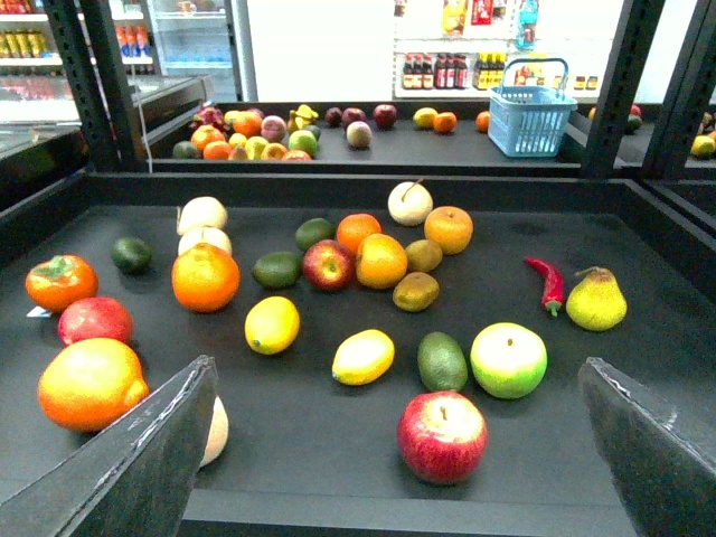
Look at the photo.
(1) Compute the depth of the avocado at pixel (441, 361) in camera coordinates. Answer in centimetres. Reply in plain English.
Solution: The distance from the camera to the avocado at pixel (441, 361) is 52.4 cm.
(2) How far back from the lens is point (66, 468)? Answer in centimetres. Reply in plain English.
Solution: In this image, the depth of point (66, 468) is roughly 6.7 cm.
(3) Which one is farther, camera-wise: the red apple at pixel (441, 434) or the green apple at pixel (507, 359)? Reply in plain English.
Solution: Checking the red apple at pixel (441, 434) against the green apple at pixel (507, 359), the farther from the camera turns out to be the green apple.
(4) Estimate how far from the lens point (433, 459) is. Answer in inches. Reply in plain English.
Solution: From the lens, point (433, 459) is about 15.7 in away.
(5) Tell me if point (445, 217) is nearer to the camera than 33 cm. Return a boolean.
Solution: false
